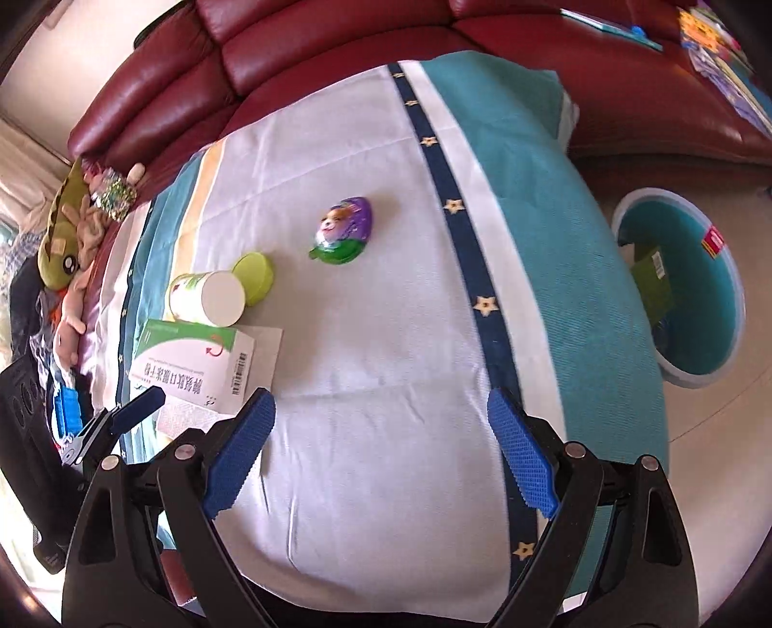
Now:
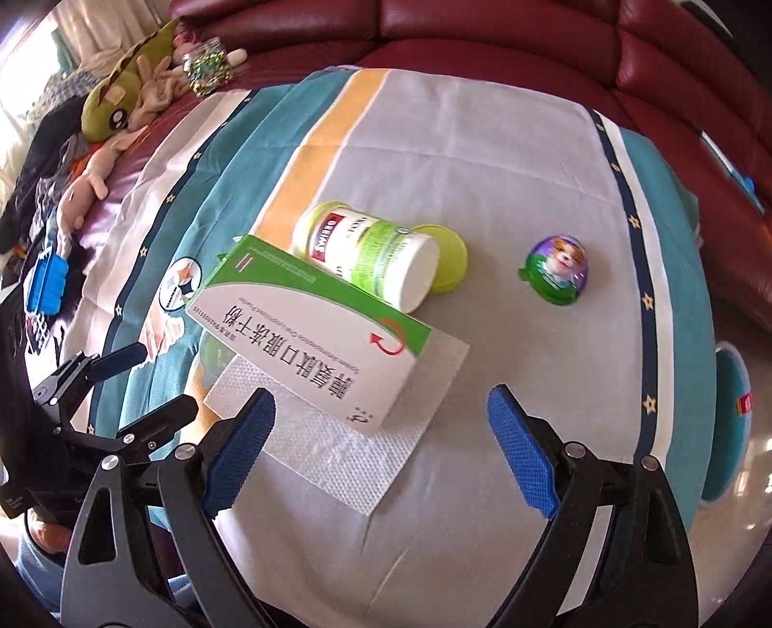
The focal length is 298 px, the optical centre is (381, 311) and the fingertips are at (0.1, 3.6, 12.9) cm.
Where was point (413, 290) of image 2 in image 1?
[224, 310]
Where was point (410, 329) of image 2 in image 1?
[225, 335]
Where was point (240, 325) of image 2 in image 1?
[151, 372]
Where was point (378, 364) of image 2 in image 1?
[212, 365]
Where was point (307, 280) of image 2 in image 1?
[175, 332]
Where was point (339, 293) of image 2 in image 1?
[189, 331]
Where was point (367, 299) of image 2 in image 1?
[203, 327]
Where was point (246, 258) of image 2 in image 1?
[147, 334]
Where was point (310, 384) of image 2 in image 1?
[185, 391]
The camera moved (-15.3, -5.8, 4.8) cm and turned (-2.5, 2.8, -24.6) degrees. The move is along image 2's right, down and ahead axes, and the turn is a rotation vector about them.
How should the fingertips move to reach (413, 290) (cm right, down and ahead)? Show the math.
Match in image 1: (224, 310)
Lens distortion: too large to triangulate
Depth by eye ~ 16.8 cm
Right of the camera = (x - centre x) * depth / focal length = (413 - 381) * 16.8 / 298 = 1.8 cm
Down from the camera = (y - centre y) * depth / focal length = (290 - 311) * 16.8 / 298 = -1.2 cm
From the fingertips = (right, down, depth) - fingertips = (1.8, -1.2, 16.8) - (0.1, 3.6, 12.9) = (1.7, -4.8, 3.9) cm
Would closing now pinch that exact spot? no
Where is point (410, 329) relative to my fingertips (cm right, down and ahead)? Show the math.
Match in image 1: (225, 335)
Lens distortion: too large to triangulate
Depth by eye ~ 16.9 cm
Right of the camera = (x - centre x) * depth / focal length = (410 - 381) * 16.9 / 298 = 1.6 cm
Down from the camera = (y - centre y) * depth / focal length = (329 - 311) * 16.9 / 298 = 1.0 cm
From the fingertips = (right, down, depth) - fingertips = (1.6, 1.0, 16.9) - (0.1, 3.6, 12.9) = (1.5, -2.6, 4.0) cm
Would closing now pinch that exact spot? no
